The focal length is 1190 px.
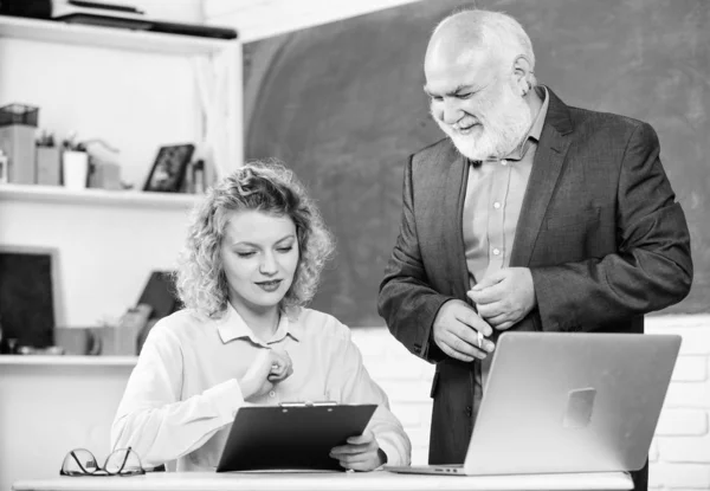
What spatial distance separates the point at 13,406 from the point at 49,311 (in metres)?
0.36

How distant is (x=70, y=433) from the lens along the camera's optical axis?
4.30 metres

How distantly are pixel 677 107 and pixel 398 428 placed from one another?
1446 millimetres

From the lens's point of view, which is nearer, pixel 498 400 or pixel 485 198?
pixel 498 400

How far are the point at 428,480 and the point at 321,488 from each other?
0.50 ft

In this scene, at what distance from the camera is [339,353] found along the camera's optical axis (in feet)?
8.23

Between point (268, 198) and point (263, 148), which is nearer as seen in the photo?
point (268, 198)

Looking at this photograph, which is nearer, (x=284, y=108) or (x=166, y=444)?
(x=166, y=444)

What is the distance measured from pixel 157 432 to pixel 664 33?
6.41ft

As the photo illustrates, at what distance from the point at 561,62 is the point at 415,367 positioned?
1.09m

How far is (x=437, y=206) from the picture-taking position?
2.50 meters

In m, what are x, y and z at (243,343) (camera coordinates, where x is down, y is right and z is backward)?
(0.20, -0.23, -2.41)

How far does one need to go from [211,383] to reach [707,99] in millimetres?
1650

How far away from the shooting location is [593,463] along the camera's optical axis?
1.84 meters

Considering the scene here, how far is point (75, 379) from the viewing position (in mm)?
4340

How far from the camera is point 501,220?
244 centimetres

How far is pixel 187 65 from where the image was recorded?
15.3ft

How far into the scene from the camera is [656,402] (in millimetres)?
1869

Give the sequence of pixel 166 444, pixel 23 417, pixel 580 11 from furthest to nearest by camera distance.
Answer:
pixel 23 417
pixel 580 11
pixel 166 444

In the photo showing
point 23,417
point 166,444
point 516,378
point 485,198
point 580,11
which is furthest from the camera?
point 23,417

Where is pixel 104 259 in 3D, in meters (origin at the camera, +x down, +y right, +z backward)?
(0.05, -0.93, -4.42)

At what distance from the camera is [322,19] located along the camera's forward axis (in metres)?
4.28

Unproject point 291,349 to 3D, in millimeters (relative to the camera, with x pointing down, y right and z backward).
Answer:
(215, -131, -2455)
